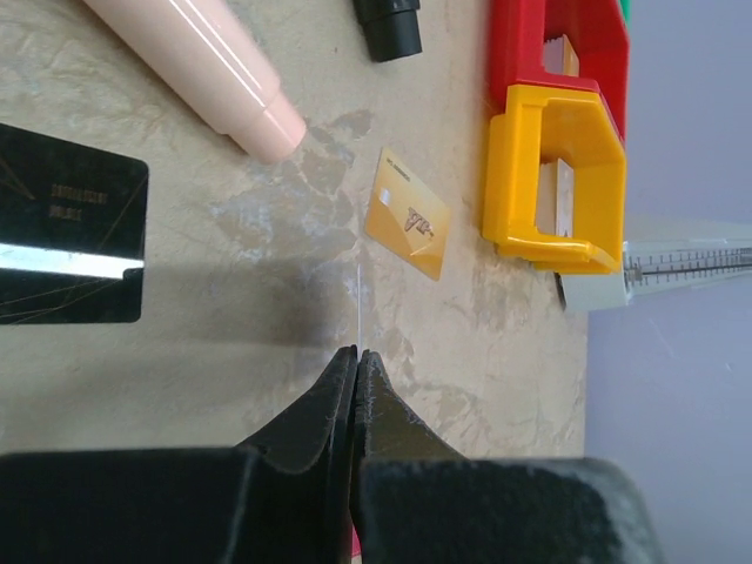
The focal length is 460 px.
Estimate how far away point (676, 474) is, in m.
0.618
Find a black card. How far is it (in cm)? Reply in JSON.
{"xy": [65, 241], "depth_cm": 13.3}
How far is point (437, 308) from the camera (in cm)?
30.9
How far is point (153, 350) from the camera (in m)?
0.154
